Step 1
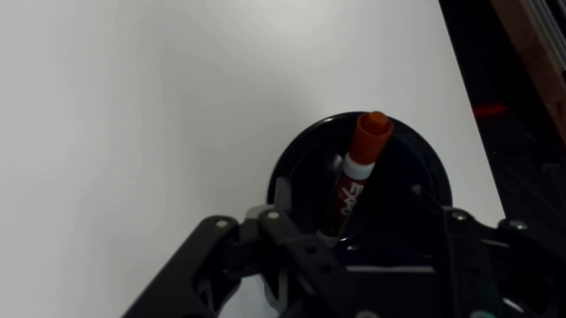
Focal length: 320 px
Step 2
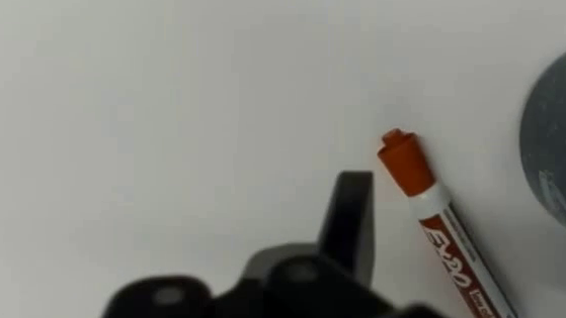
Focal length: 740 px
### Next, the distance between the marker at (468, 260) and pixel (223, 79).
Roughly 130mm.

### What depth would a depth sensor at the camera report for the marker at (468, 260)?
About 318mm from the camera.

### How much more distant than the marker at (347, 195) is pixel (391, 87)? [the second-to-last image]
73mm, approximately.

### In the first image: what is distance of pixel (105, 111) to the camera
Somewhere near 251mm.

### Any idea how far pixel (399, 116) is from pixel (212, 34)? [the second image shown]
I get 86mm.

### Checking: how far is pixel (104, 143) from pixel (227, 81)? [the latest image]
My estimate is 55mm.

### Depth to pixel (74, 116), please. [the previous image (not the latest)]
The camera is 248mm from pixel (74, 116).

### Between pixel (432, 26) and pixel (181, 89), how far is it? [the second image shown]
Somewhere around 109mm.

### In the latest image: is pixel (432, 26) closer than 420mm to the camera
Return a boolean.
True

